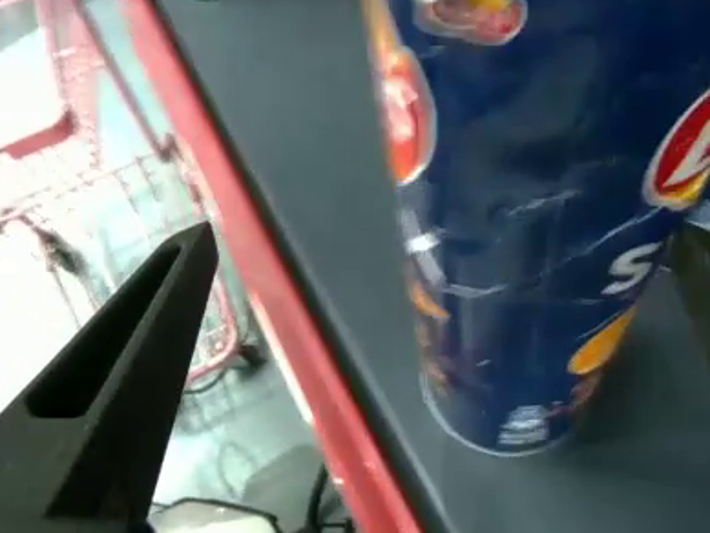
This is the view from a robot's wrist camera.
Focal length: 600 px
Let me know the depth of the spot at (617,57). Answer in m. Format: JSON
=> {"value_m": 0.078}
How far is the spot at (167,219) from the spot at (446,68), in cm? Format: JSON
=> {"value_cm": 145.9}
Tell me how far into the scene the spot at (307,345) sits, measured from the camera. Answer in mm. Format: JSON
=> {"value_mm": 278}
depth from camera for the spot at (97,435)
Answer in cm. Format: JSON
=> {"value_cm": 7.8}
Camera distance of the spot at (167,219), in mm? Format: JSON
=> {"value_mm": 1468}
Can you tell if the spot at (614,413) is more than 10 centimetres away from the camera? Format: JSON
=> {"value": true}
